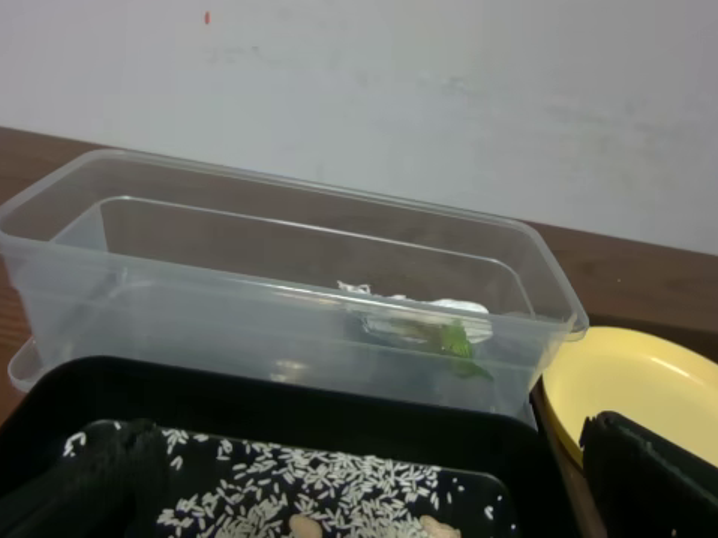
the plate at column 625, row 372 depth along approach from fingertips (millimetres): 239
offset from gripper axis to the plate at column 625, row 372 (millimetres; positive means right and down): [203, 171]
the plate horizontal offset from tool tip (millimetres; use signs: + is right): 203
